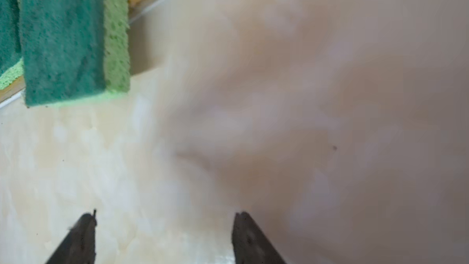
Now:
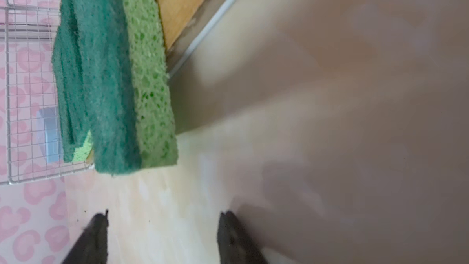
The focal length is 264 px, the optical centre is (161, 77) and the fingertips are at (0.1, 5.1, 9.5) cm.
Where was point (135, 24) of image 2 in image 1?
out of view
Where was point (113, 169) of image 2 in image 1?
[72, 93]
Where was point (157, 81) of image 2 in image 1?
[120, 28]
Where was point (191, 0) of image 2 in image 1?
out of view
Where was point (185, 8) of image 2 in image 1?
out of view
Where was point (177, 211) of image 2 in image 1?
[102, 145]
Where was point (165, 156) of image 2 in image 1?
[121, 87]
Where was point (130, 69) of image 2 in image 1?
[102, 12]
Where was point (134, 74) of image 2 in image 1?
[105, 17]
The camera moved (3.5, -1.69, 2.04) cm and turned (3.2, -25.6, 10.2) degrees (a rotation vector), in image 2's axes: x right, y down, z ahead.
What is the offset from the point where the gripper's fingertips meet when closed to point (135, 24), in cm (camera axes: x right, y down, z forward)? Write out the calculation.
Match in image 1: out of view, so can't triangulate
Estimated depth ~ 10.2 cm
Right of the camera = (x - centre x) * depth / focal length = (135 - 161) * 10.2 / 264 = -1.0 cm
Down from the camera = (y - centre y) * depth / focal length = (24 - 77) * 10.2 / 264 = -2.0 cm
Offset = (right, down, depth) - fingertips = (-1.0, -2.0, 10.2) - (0.1, 5.1, 9.5) = (-1.1, -7.1, 0.7) cm
Is that point where the fingertips would close? no
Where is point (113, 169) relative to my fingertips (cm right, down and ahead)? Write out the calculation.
Match in image 1: (72, 93)
Lens distortion: small
Corrected for the turn = (72, 93) rotated by (-3.2, 25.6, -10.2) degrees = (198, 112)
Shift in x = 198 - 113 = 85 px
Pixels from centre = 198 - 161 = 37 px
Depth = (focal length * move right - pixels from centre * move ahead) / shift = (264 * 3.5 - 37 * 2.04) / 85 = (924 - 75.48) / 85 = 848.52 / 85 = 10.0 cm
Right of the camera ~ -1.8 cm
Down from the camera ~ 3.2 cm
Offset = (right, down, depth) - fingertips = (-1.8, 3.2, 10.0) - (0.1, 5.1, 9.5) = (-1.9, -1.9, 0.5) cm
Is that point where the fingertips would close? maybe
